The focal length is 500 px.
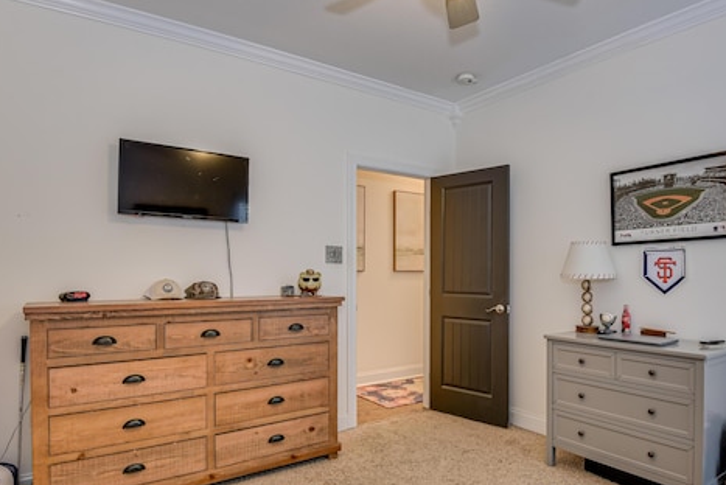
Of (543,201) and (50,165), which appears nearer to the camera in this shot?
(50,165)

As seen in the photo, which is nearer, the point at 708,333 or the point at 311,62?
the point at 708,333

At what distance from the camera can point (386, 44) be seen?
134 inches

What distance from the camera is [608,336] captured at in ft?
9.21

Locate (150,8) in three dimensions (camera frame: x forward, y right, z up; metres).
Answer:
(3.12, -1.21, 1.35)

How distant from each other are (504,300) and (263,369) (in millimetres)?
1886

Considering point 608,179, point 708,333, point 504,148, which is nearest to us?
point 708,333

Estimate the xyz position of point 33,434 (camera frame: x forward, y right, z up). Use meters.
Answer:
(2.38, -1.48, -0.87)

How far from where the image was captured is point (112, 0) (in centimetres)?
305

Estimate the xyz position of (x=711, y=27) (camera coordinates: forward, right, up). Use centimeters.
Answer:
(273, 198, 122)

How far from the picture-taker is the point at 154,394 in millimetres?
2640

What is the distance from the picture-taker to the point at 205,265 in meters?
3.32

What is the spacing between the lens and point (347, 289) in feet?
12.7

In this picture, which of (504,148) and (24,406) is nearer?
(24,406)

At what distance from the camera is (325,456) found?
10.4ft

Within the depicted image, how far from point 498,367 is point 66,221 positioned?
118 inches

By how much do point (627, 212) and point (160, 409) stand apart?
2966mm

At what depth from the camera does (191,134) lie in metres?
3.35

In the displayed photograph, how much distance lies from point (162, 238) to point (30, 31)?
1.26 meters

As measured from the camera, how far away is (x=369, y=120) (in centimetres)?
408

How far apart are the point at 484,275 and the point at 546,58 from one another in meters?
1.66

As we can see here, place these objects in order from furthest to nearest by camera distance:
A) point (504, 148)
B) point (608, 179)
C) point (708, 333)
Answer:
point (504, 148) > point (608, 179) > point (708, 333)

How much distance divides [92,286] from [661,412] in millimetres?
3168
